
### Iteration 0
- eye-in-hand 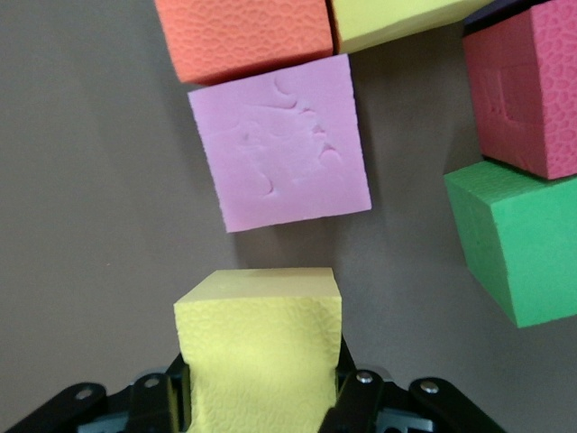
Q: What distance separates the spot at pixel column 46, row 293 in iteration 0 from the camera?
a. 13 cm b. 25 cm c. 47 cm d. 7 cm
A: b. 25 cm

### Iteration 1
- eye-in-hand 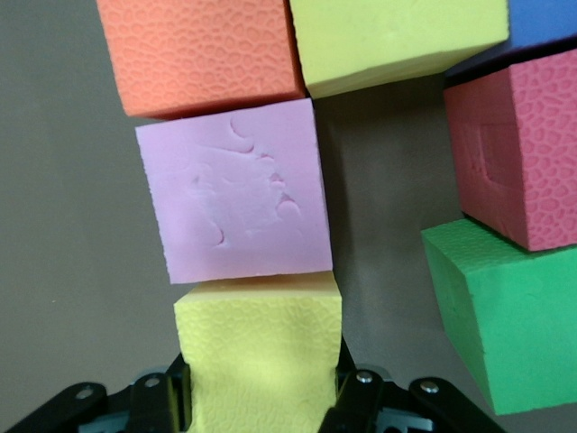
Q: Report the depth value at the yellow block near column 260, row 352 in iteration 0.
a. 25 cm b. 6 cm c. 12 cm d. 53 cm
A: c. 12 cm
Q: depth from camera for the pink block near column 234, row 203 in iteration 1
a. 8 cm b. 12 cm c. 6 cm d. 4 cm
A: b. 12 cm

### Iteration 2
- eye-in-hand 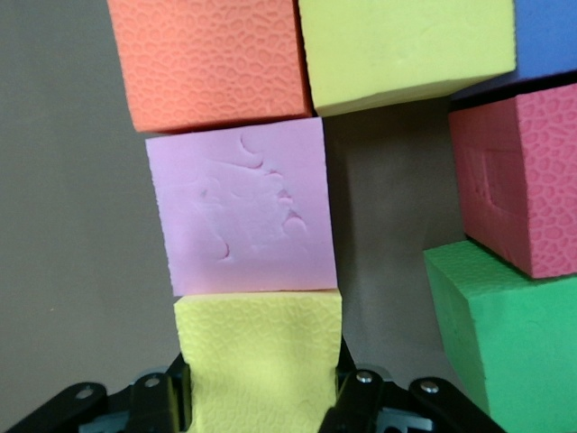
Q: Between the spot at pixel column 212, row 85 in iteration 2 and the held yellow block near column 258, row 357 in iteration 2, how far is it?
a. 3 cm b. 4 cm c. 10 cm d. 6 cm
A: c. 10 cm
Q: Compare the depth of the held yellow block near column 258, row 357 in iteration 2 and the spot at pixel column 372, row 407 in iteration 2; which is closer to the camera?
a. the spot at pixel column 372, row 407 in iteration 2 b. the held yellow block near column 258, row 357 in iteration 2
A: a. the spot at pixel column 372, row 407 in iteration 2

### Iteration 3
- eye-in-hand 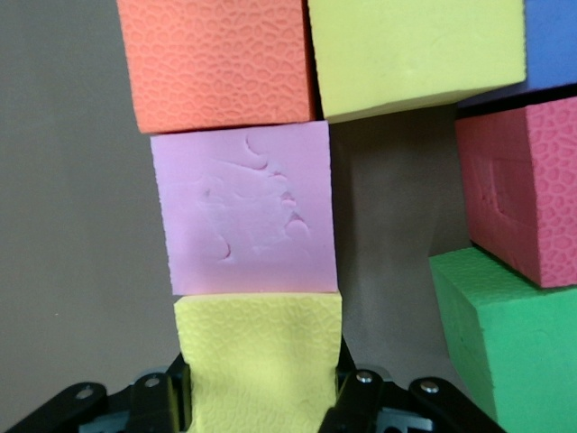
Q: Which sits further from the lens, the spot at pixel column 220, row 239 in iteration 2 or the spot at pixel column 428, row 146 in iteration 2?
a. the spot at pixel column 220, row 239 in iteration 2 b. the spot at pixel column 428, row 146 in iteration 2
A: b. the spot at pixel column 428, row 146 in iteration 2

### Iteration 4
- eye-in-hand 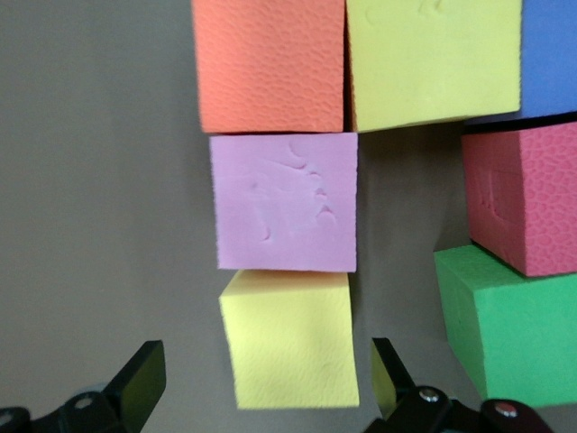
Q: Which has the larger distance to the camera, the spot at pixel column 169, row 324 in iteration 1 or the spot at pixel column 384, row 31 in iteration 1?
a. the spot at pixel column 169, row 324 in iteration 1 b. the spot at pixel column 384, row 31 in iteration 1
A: a. the spot at pixel column 169, row 324 in iteration 1
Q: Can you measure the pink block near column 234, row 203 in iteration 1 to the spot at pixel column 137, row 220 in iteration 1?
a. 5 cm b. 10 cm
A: b. 10 cm
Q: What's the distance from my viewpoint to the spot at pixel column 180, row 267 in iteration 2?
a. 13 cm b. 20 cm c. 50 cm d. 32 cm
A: a. 13 cm
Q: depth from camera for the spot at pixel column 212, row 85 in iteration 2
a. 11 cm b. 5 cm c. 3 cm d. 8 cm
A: a. 11 cm
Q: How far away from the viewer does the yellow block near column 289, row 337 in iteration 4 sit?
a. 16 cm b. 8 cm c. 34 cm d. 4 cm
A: a. 16 cm
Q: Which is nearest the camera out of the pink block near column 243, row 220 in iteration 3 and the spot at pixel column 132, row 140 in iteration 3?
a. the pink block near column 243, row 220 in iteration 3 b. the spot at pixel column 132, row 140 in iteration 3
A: a. the pink block near column 243, row 220 in iteration 3
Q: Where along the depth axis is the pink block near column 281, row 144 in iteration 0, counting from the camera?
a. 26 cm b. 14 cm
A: b. 14 cm
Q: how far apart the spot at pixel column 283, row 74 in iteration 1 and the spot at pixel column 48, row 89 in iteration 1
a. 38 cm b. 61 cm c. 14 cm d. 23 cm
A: c. 14 cm
